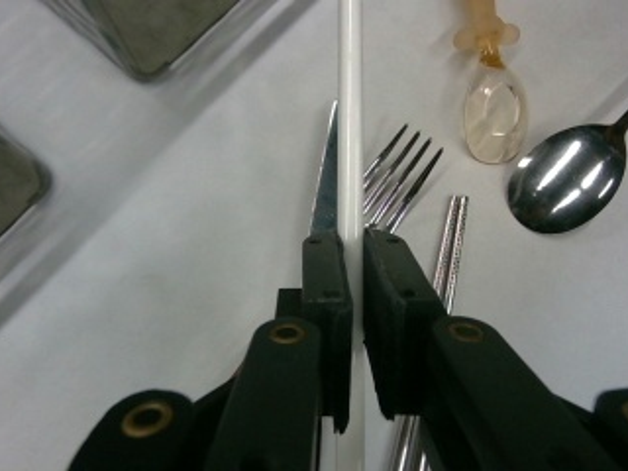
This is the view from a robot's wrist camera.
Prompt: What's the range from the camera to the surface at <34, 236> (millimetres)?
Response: About 167 millimetres.

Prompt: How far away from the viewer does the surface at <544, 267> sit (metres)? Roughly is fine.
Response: About 0.18 metres.

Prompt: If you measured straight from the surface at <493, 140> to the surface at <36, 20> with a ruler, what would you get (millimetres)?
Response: About 204 millimetres.

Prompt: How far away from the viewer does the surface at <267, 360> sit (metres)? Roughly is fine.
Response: About 0.06 metres.

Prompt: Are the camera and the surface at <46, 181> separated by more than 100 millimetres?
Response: Yes.

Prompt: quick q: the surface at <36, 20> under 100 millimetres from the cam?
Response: No.

